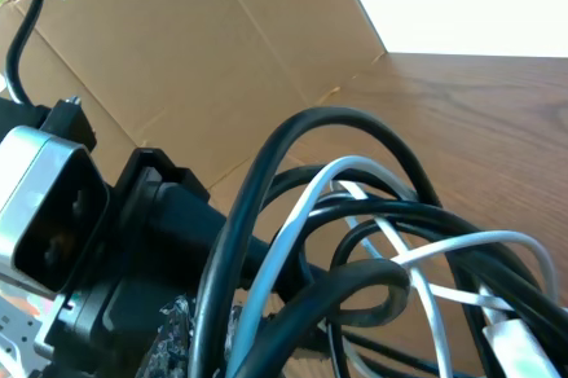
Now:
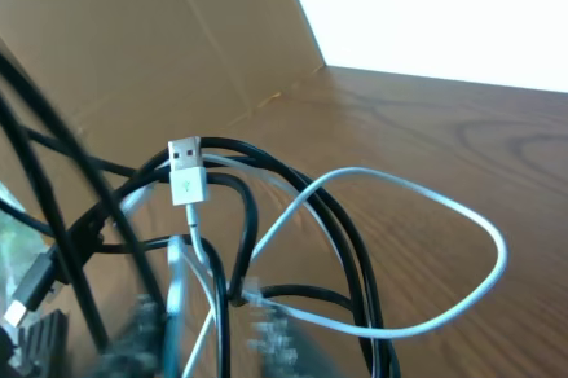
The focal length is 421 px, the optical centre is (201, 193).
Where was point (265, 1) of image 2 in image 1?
out of view
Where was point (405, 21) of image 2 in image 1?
[477, 0]
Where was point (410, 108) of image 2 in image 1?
[490, 92]
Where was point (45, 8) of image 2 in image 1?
[105, 30]
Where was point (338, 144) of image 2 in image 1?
[411, 137]
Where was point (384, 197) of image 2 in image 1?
[472, 191]
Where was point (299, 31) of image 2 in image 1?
[356, 21]
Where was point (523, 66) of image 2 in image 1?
out of view
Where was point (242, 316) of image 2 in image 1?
hidden
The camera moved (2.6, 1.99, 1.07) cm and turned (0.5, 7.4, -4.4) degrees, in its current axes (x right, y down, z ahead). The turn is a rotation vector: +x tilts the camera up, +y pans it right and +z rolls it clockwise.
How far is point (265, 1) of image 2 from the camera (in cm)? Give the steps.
Match in image 1: out of view, so can't triangulate
Estimated depth ≈ 94.2 cm
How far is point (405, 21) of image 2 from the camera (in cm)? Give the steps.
Match in image 1: (477, 0)
Lens distortion: small
Corrected for the turn = (477, 0) rotated by (-0.5, -7.4, 4.4) degrees = (417, 36)
Disparity in y = 36 − 21 = 15 px
Pixels from centre = 36 − 193 = -157 px
Depth = (focal length × move down − pixels from centre × move ahead) / disparity = (421 × 1.99 − (-157) × 1.07) / 15 = (837.79 − (-167.99)) / 15 = 1005.78 / 15 = 67.1 cm
